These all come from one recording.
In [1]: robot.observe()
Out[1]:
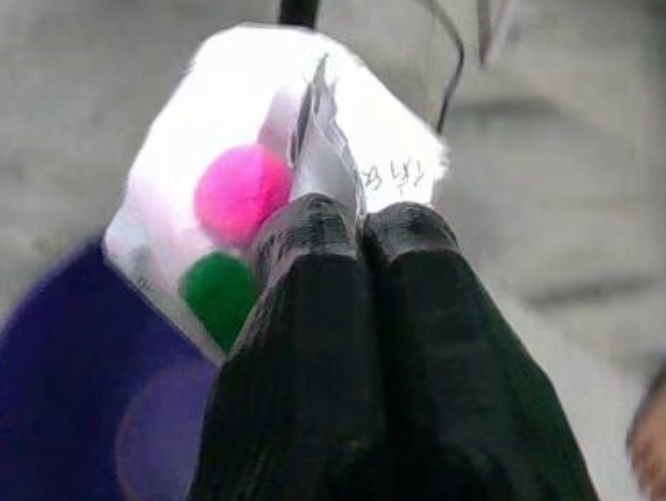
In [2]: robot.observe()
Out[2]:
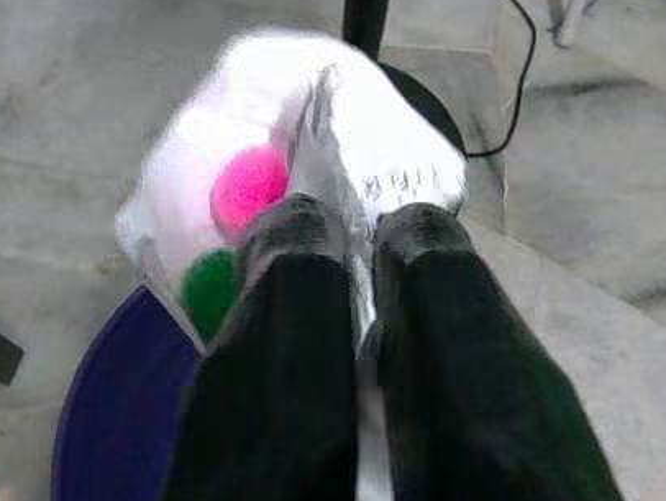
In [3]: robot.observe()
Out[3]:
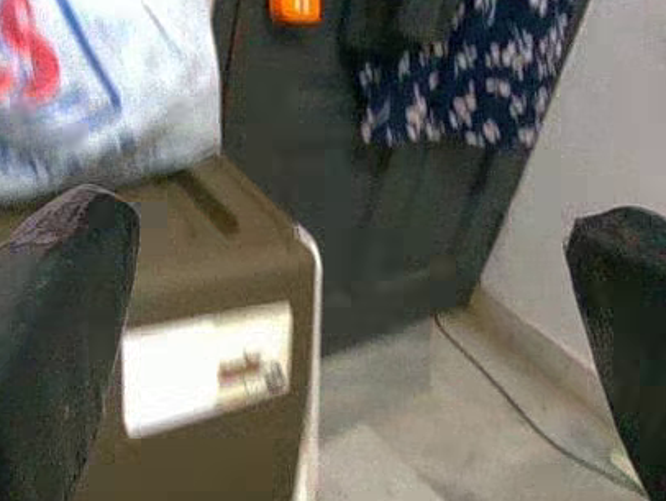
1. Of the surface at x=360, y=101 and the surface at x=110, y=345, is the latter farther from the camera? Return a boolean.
False
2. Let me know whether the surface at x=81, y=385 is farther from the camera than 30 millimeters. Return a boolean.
True
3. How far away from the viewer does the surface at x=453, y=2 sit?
887 millimeters
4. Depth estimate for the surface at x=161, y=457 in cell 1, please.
655 millimeters
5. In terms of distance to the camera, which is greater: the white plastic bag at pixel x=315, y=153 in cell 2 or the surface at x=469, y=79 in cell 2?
The surface at x=469, y=79 in cell 2
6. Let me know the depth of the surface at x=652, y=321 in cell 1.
835 millimeters
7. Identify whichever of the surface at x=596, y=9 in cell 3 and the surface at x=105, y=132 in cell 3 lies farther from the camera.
The surface at x=596, y=9 in cell 3
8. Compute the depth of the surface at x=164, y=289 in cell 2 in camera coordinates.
129 millimeters
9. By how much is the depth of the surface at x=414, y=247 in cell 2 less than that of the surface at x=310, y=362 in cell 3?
313 millimeters
